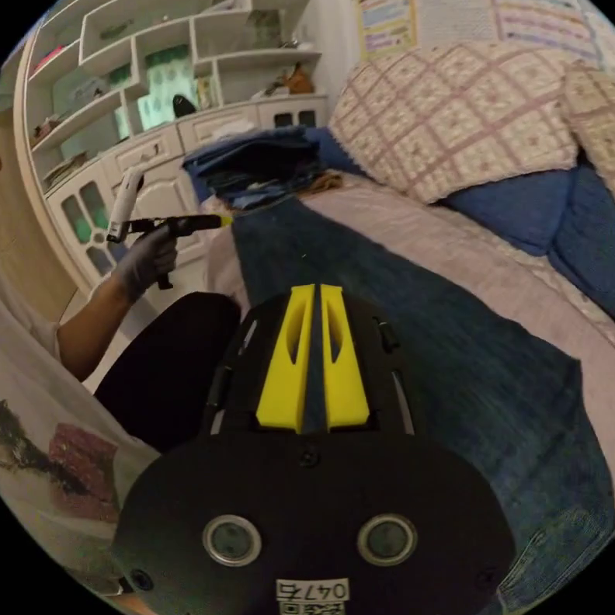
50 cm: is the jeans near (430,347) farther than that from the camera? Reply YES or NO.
NO.
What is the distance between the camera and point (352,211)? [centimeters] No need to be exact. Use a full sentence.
The distance between the lens and point (352,211) is 69 cm.
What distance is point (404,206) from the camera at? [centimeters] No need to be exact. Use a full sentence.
The camera is separated from point (404,206) by 68 cm.
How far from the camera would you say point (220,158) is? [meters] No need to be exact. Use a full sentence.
Point (220,158) appears at a camera distance of 0.65 m.
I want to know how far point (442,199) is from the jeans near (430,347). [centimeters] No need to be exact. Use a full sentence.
The vector from point (442,199) to the jeans near (430,347) has a length of 62 cm.
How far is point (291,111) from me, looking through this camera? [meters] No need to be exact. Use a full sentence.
Point (291,111) is at a depth of 1.32 m.
